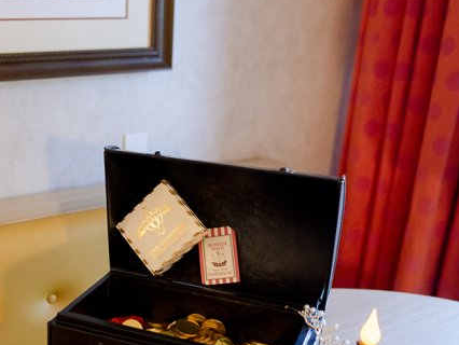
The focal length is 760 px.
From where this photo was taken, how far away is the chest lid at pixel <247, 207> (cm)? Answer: roughly 107.3 cm
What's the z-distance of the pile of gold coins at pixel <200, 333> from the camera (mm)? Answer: roughly 1087 mm
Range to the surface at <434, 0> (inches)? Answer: roughly 64.1 in
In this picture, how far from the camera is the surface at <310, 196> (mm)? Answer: roughly 1022 mm
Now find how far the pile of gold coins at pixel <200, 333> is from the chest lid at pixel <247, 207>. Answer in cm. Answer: roughly 19.2 cm
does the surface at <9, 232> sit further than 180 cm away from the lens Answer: nope
